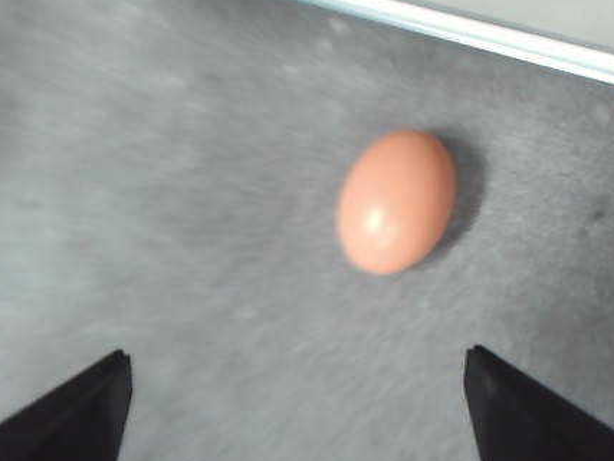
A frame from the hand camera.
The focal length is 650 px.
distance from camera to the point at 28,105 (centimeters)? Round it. Somewhere near 37 centimeters.
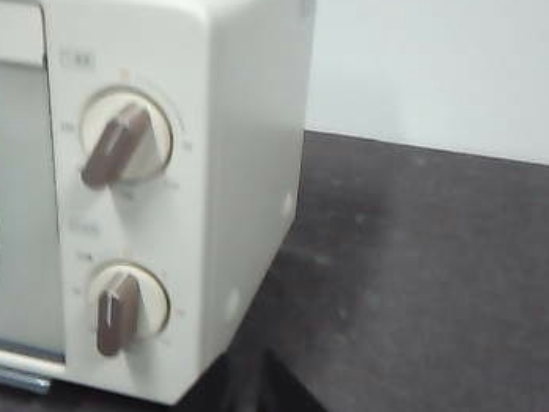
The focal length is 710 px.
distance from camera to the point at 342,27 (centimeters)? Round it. Somewhere near 69 centimeters.
